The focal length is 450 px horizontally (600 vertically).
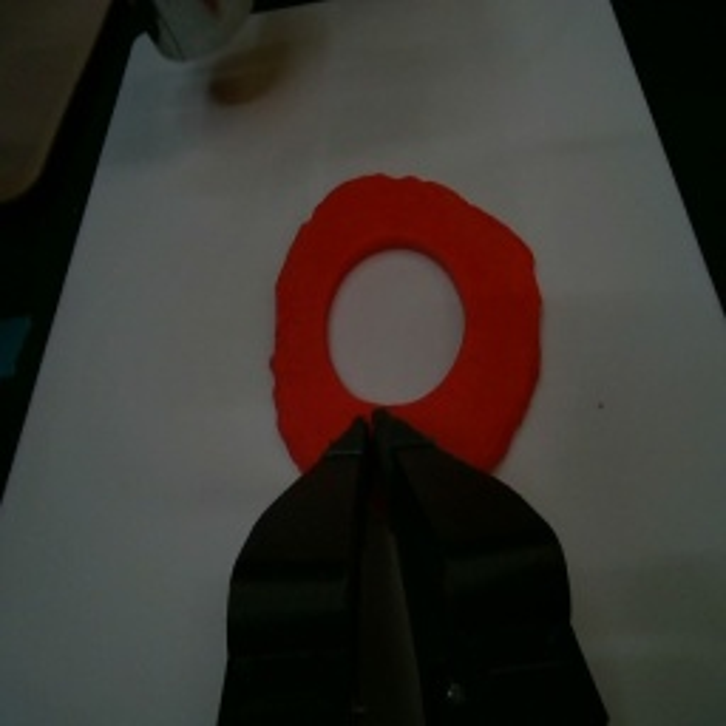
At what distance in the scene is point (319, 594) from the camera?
7.0 cm

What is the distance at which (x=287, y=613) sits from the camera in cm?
7.0

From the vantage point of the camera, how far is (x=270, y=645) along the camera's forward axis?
7.0cm

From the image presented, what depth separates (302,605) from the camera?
2.75 inches

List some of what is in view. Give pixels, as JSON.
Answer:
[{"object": "board", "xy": [625, 313]}]
